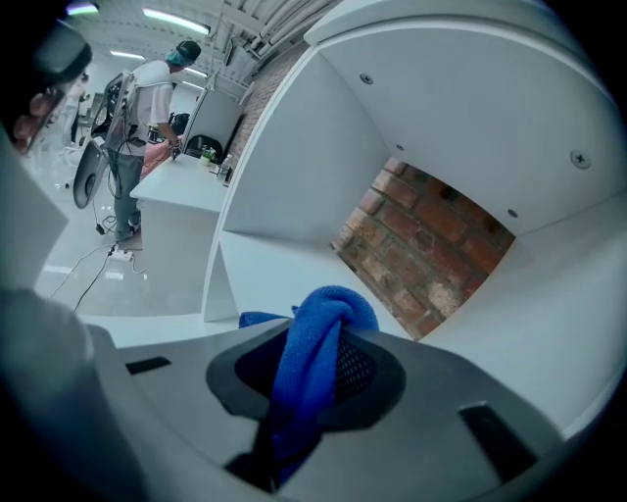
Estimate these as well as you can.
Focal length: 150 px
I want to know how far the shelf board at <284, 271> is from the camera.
17.9cm
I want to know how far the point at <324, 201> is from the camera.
23.4cm
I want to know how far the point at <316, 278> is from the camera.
20.3cm
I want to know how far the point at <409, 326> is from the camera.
26.7cm
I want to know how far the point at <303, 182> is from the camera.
18.8cm
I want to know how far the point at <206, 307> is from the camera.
23.7cm
